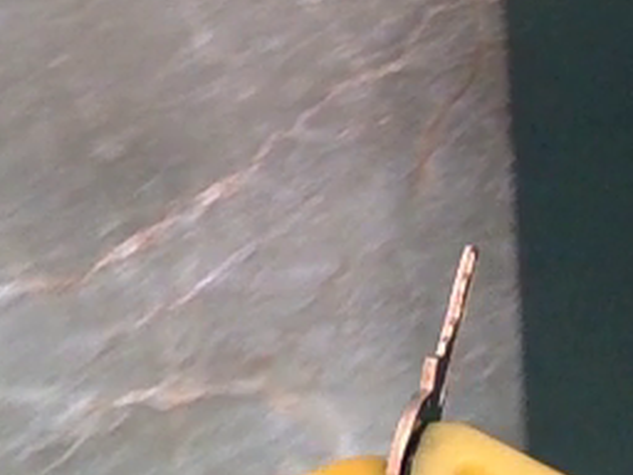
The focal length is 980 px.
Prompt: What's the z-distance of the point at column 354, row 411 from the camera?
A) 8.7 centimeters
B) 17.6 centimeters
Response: B

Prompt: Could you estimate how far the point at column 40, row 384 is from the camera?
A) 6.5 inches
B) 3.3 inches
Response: A

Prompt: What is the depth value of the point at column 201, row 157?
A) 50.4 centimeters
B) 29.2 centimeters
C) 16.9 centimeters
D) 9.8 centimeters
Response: C

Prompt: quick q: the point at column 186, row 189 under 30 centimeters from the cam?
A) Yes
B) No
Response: A

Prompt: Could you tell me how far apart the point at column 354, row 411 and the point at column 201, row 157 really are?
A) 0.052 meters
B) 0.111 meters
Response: A

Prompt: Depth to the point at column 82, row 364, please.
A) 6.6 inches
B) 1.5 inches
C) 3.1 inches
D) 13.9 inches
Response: A

